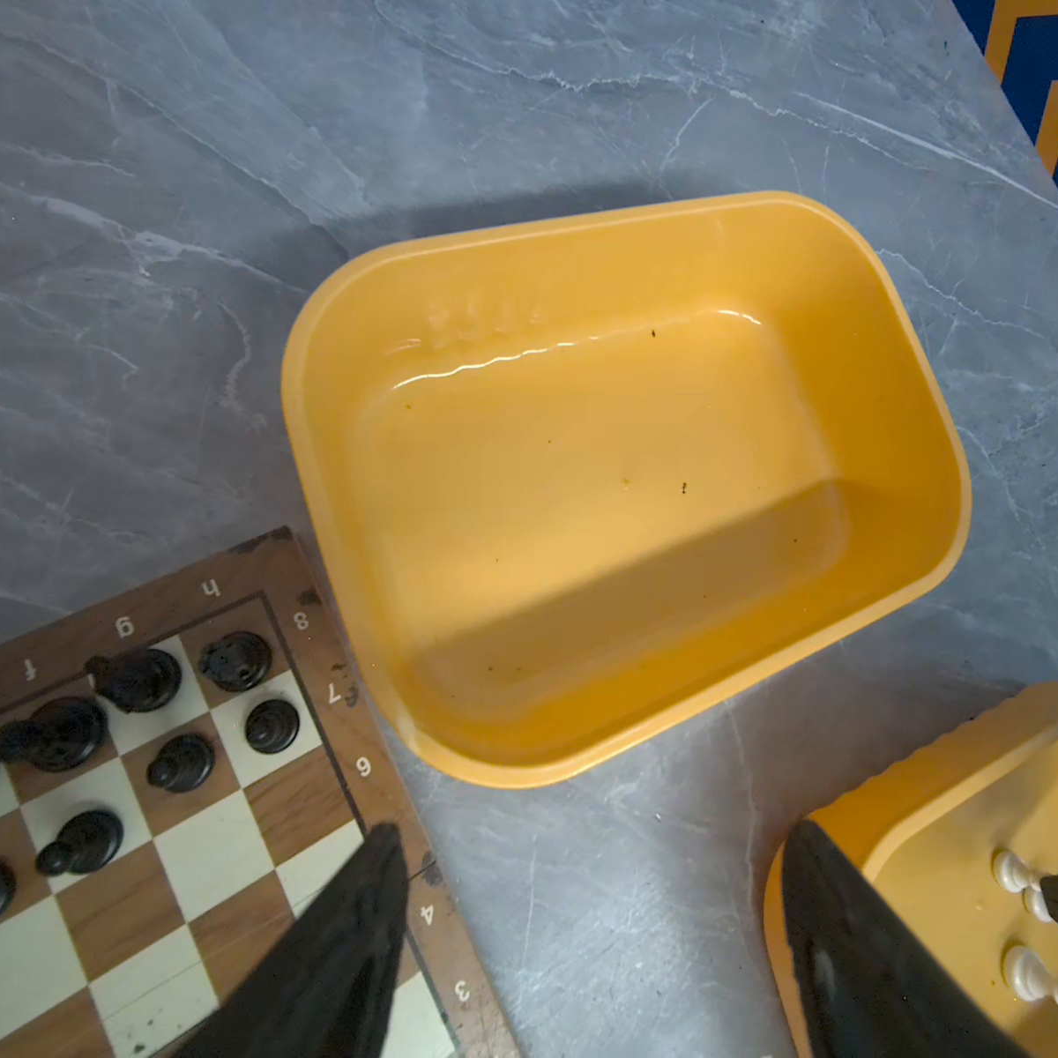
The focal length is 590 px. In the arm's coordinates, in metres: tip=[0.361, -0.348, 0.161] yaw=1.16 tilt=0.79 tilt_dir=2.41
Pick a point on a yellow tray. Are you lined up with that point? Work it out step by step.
Yellow tray: at (628, 446)
Spot straight below the gripper: (506, 792)
Gap right in the image ≈ 0.061 m
Gap up in the image ≈ 0.126 m
Image right, in the arm's axes = (cos(yaw), sin(yaw)) = (cos(1.16), sin(1.16)) = (0.399, 0.917)
Image up, in the arm's axes = (-sin(yaw), cos(yaw)) = (-0.917, 0.399)
Move = gap right × image right + gap up × image up = 0.061 × (0.399, 0.917) + 0.126 × (-0.917, 0.399) = (-0.091, 0.106) m
Target = tip + move = (0.361, -0.348) + (-0.091, 0.106) = (0.270, -0.242) m
Length of the move = √((-0.091)² + 0.106²) = 0.140 m
Lined up (within 0.02 m)? 0.140 ≥ 0.02, so no
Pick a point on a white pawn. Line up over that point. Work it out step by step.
White pawn: at (1027, 975)
Spot straight below the gripper: (506, 792)
Gap right in the image ≈ 0.245 m
Gap up in the image ≈ -0.090 m
Image right, in the arm's axes = (cos(yaw), sin(yaw)) = (cos(1.16), sin(1.16)) = (0.399, 0.917)
Image up, in the arm's axes = (-sin(yaw), cos(yaw)) = (-0.917, 0.399)
Move = gap right × image right + gap up × image up = 0.245 × (0.399, 0.917) + (-0.090) × (-0.917, 0.399) = (0.180, 0.189) m
Target = tip + move = (0.361, -0.348) + (0.180, 0.189) = (0.541, -0.159) m
Length of the move = √(0.180² + 0.189²) = 0.261 m
Lined up before the move (within 0.02 m)? 0.261 ≥ 0.02, so no
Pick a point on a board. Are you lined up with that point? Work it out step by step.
Board: at (116, 953)
Spot straight below the gripper: (506, 792)
Gap right in the image ≈ -0.102 m
Gap up in the image ≈ -0.042 m
Image right, in the arm's axes = (cos(yaw), sin(yaw)) = (cos(1.16), sin(1.16)) = (0.399, 0.917)
Image up, in the arm's axes = (-sin(yaw), cos(yaw)) = (-0.917, 0.399)
Move = gap right × image right + gap up × image up = -0.102 × (0.399, 0.917) + (-0.042) × (-0.917, 0.399) = (-0.002, -0.110) m
Target = tip + move = (0.361, -0.348) + (-0.002, -0.110) = (0.359, -0.458) m
Length of the move = √((-0.002)² + (-0.110)²) = 0.110 m
Lined up (within 0.02 m)? 0.110 ≥ 0.02, so no
